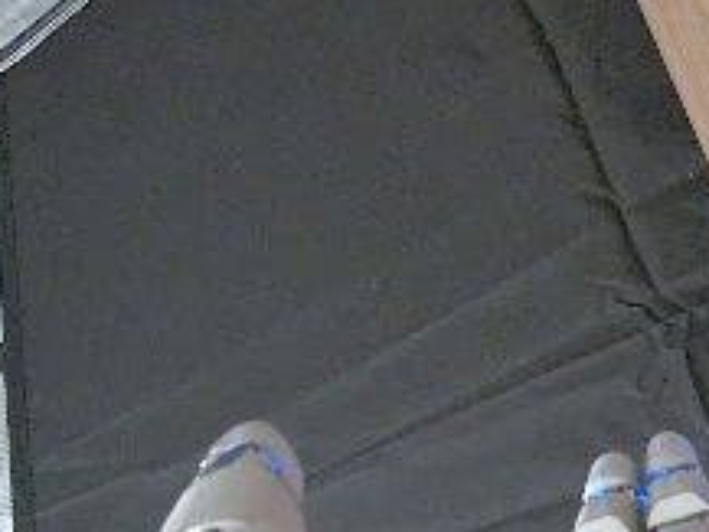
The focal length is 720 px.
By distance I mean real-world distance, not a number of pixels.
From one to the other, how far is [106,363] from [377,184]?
0.40 metres

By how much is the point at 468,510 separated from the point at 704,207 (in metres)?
0.33

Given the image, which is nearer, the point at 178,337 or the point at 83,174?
the point at 178,337

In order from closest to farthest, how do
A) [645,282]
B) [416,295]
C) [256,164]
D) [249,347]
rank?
[645,282]
[416,295]
[249,347]
[256,164]

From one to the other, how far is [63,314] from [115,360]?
0.12 meters

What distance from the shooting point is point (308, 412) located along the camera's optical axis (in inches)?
29.93

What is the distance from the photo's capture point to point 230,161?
0.93m

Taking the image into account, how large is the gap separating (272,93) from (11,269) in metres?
0.45

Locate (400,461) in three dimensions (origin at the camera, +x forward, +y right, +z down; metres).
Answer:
(0.689, 0.046, 0.176)

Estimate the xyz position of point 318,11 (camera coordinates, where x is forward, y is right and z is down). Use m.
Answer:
(0.923, -0.033, -0.269)

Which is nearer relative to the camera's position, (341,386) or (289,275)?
(341,386)

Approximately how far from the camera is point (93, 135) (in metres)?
1.09

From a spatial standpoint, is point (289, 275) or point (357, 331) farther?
point (289, 275)

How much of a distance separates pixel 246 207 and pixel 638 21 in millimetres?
468

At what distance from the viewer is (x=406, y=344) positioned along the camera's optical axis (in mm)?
724

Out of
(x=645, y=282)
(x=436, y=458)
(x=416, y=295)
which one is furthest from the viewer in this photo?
(x=416, y=295)

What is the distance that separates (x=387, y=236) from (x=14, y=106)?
0.70 m

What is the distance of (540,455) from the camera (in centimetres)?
61.6

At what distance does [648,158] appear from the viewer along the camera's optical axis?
2.096ft

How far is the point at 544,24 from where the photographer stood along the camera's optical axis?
74.1 cm

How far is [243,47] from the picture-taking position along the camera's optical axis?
98.1 centimetres

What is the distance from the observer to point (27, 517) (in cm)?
91.6

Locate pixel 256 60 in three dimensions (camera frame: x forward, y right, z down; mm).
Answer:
(959, -109, -223)
